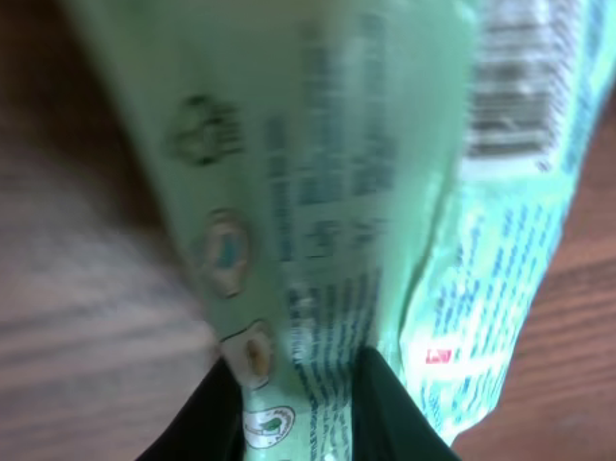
[request] If this photo were rotated 90 degrees clockwise, would the mint-green plastic snack packet seen at column 360, row 109 end up above or below the barcode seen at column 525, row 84?
[reply] above
[request] A stop to keep the barcode from being shoved away by the gripper should go on which side of the barcode, left or right, in the camera's view?
[reply] right
